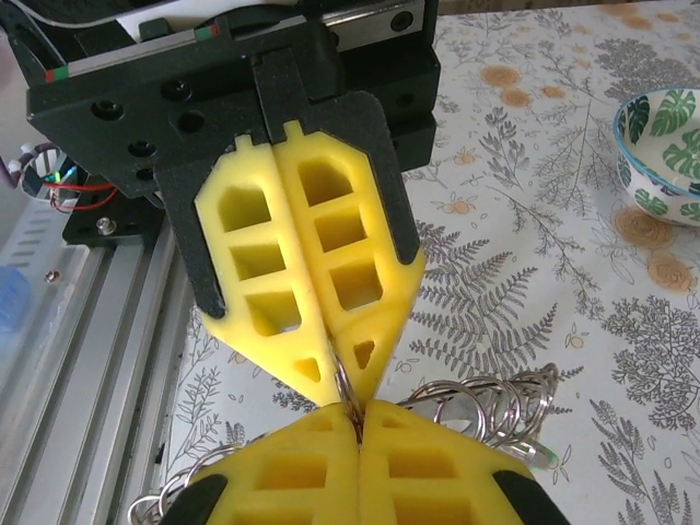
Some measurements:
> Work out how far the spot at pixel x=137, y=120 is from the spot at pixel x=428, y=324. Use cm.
20.8
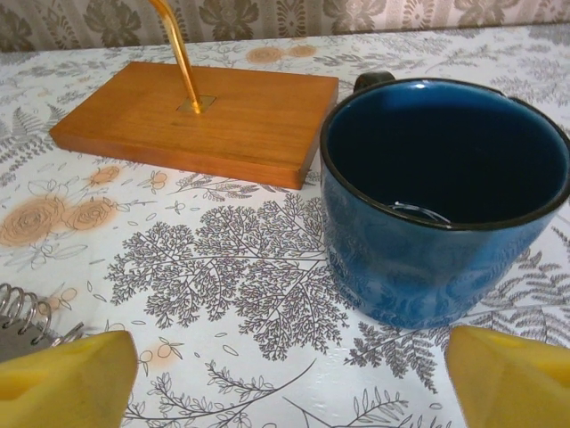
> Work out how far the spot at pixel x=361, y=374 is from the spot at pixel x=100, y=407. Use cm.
11.5
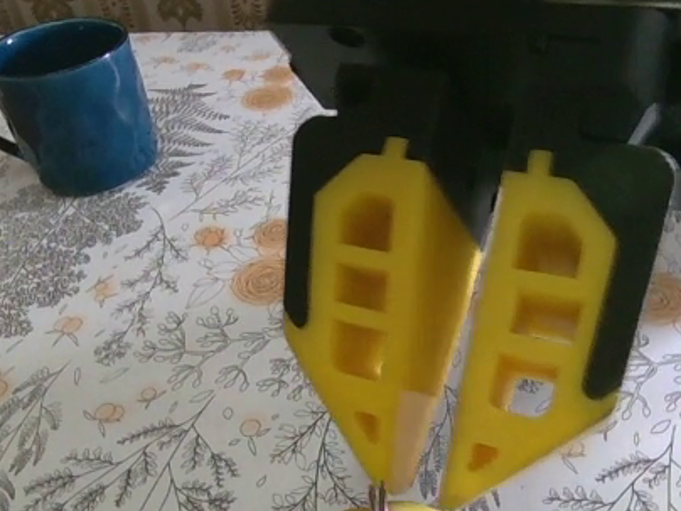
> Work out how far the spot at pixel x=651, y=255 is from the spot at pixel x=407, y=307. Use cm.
4.0
